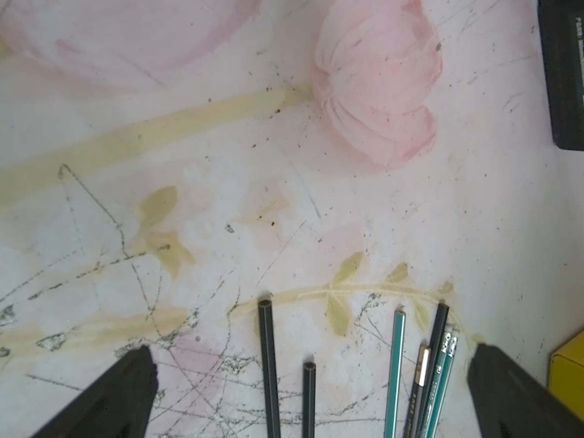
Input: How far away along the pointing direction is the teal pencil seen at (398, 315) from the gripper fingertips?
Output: 104 millimeters
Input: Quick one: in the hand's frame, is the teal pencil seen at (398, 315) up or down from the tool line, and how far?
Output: 95 millimeters down
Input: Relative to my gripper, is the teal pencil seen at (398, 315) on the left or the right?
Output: right
